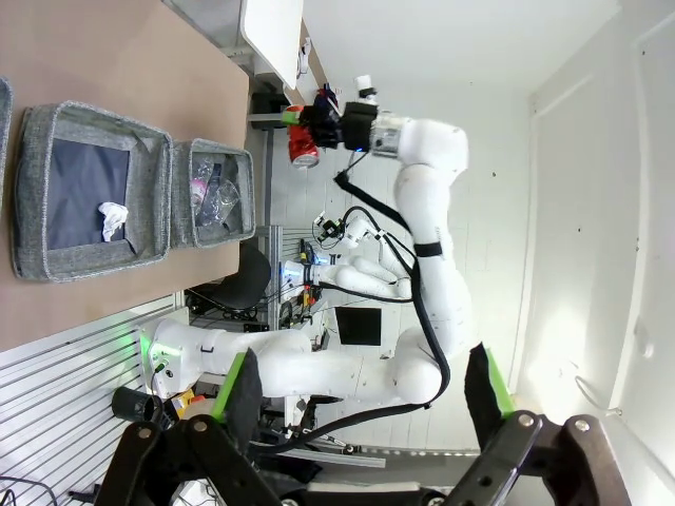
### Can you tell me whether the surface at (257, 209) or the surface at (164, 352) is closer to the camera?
the surface at (164, 352)

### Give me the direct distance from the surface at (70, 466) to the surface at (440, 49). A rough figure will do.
approximately 3.2 meters

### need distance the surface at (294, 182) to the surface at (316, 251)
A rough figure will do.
approximately 1.5 meters

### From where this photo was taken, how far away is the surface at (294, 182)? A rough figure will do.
approximately 3.9 meters

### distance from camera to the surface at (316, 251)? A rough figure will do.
approximately 2.6 meters

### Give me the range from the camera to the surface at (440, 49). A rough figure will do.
approximately 2.6 meters

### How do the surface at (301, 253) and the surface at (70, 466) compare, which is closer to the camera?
the surface at (70, 466)

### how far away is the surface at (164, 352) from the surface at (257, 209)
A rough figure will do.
approximately 3.0 meters

